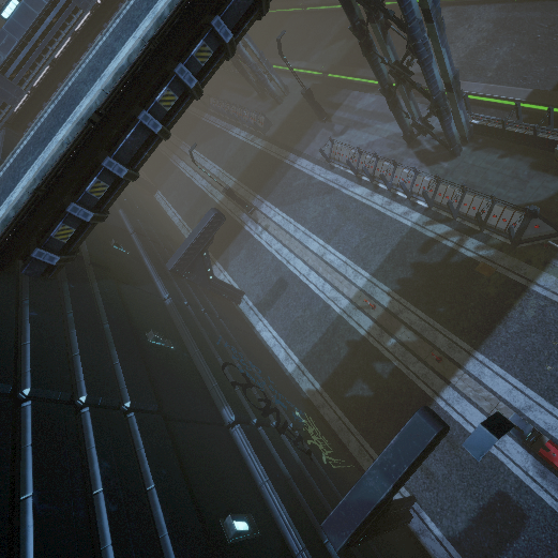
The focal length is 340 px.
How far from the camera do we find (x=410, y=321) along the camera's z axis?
44.6 feet

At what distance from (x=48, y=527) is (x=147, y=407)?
307cm

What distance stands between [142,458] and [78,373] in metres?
2.12

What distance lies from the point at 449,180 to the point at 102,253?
14.5m

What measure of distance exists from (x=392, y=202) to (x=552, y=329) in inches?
317

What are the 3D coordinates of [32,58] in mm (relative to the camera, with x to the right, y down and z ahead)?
(-12214, -11005, 16438)

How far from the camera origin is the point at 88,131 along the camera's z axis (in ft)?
23.7

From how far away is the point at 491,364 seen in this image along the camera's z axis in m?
11.5

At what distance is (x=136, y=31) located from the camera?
697 cm

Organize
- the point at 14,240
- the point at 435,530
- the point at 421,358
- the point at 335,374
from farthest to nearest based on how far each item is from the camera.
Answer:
the point at 335,374 → the point at 421,358 → the point at 435,530 → the point at 14,240

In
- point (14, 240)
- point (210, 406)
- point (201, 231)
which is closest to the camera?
point (14, 240)

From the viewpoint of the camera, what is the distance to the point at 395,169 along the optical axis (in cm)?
1578

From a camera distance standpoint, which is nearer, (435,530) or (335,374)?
(435,530)

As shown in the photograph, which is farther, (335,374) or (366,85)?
(366,85)

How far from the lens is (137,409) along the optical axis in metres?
7.38

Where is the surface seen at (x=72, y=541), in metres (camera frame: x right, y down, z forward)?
(-2.55, 3.22, 4.55)

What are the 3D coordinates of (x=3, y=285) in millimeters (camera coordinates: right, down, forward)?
(-5891, 101, 7488)

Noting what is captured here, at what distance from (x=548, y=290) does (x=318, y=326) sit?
8.71 metres

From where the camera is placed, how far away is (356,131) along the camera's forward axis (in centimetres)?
1932

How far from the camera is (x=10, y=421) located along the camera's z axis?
205 inches

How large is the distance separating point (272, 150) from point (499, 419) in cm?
2100

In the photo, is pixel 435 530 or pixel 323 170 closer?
pixel 435 530

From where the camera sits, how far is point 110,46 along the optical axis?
8011 mm
